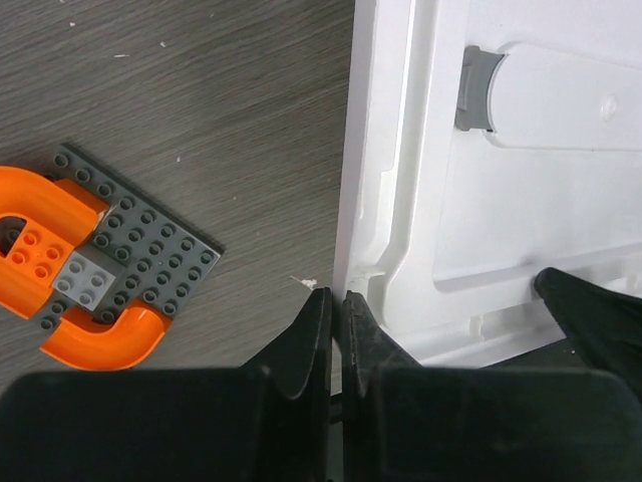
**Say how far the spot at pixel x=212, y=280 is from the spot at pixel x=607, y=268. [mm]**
roughly 255 millimetres

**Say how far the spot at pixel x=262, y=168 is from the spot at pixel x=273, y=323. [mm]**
roughly 120 millimetres

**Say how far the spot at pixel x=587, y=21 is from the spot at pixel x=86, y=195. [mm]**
roughly 296 millimetres

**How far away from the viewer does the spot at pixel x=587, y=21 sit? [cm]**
I'd estimate 17.1 centimetres.

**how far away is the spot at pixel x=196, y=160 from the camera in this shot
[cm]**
Close to 30.2 centimetres.

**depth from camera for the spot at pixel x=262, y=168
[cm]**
Its depth is about 30.4 centimetres.

